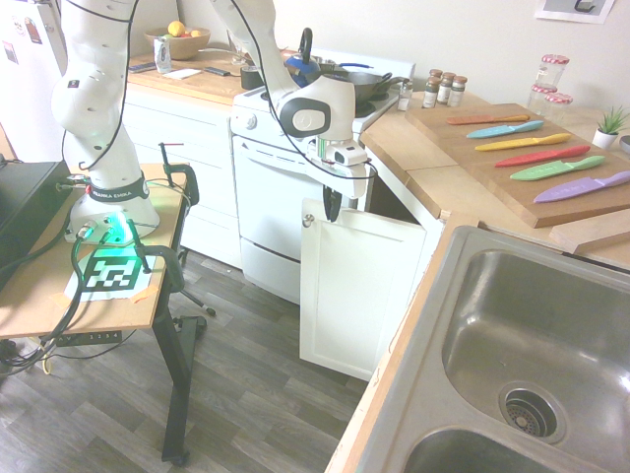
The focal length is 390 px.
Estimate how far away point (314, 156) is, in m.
0.969
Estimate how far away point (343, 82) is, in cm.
81.9
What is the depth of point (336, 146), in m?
0.876
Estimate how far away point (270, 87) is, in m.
0.888
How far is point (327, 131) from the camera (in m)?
0.850
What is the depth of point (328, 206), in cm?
99.5
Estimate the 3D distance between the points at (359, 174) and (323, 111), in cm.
15.9
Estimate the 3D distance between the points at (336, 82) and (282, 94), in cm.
13.1
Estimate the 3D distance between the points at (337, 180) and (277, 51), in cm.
31.2
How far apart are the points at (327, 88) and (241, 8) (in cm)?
22.4
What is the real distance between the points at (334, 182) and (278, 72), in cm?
27.9
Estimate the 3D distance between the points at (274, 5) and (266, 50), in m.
0.121
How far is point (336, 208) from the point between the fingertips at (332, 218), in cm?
3.7
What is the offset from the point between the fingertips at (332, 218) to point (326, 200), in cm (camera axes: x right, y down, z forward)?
-1.6, -4.4, -2.2
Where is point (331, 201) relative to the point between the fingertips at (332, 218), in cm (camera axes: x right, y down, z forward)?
-0.4, -4.0, -3.8
